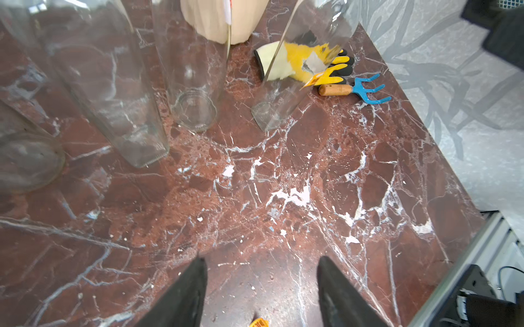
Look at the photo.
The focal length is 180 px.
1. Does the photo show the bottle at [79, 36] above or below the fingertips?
In the photo, the bottle at [79, 36] is above the fingertips.
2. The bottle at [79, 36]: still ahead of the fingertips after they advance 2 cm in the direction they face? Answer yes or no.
yes
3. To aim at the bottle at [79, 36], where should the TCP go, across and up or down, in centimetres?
To point right at the bottle at [79, 36], I need to shift 9.8 cm left and 10.0 cm up.
